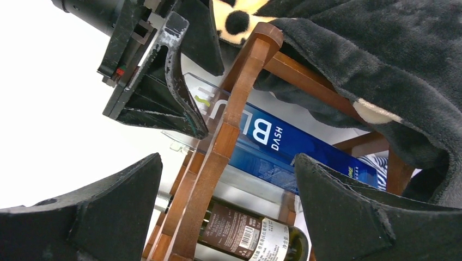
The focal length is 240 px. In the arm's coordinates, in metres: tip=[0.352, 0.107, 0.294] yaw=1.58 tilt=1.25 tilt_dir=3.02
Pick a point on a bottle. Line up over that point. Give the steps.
Bottle: pixel (243, 234)
Spot straight below the gripper: (213, 166)
Error right in the image ≈ 0.093 m
Error up in the image ≈ -0.062 m
Image right, in the arm's axes = (cos(yaw), sin(yaw)) = (cos(1.58), sin(1.58)) = (-0.009, 1.000)
Image up, in the arm's axes = (-sin(yaw), cos(yaw)) = (-1.000, -0.009)
Move = error right × image right + error up × image up = 0.093 × (-0.009, 1.000) + (-0.062) × (-1.000, -0.009) = (0.061, 0.094) m
Goal = tip + move = (0.352, 0.107) + (0.061, 0.094) = (0.413, 0.201) m
Distance to move = √(0.061² + 0.094²) = 0.112 m
Lined up already (within 0.02 m)? 0.112 ≥ 0.02, so no
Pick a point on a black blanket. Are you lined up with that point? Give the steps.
Black blanket: pixel (382, 45)
Spot straight below the gripper: (213, 166)
Error right in the image ≈ 0.141 m
Error up in the image ≈ 0.109 m
Image right, in the arm's axes = (cos(yaw), sin(yaw)) = (cos(1.58), sin(1.58)) = (-0.009, 1.000)
Image up, in the arm's axes = (-sin(yaw), cos(yaw)) = (-1.000, -0.009)
Move = error right × image right + error up × image up = 0.141 × (-0.009, 1.000) + 0.109 × (-1.000, -0.009) = (-0.110, 0.140) m
Goal = tip + move = (0.352, 0.107) + (-0.110, 0.140) = (0.242, 0.247) m
Distance to move = √((-0.110)² + 0.140²) = 0.178 m
Lined up (within 0.02 m)? 0.178 ≥ 0.02, so no
